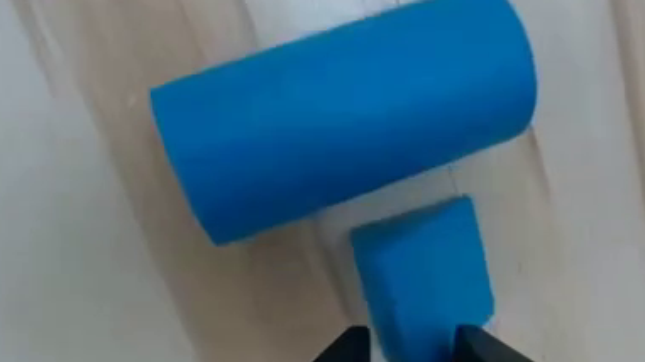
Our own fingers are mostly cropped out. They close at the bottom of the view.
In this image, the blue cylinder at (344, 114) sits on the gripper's left.
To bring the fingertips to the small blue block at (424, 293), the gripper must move 2 mm to the right, 12 mm up and 2 mm forward.
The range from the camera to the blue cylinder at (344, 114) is 86 mm.
